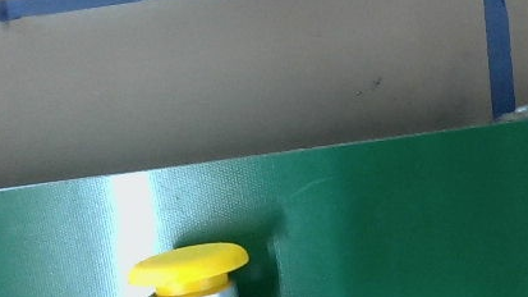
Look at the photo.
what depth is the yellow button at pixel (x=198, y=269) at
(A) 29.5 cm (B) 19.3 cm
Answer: B
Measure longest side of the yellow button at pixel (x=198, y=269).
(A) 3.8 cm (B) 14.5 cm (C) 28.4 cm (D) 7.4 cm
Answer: A
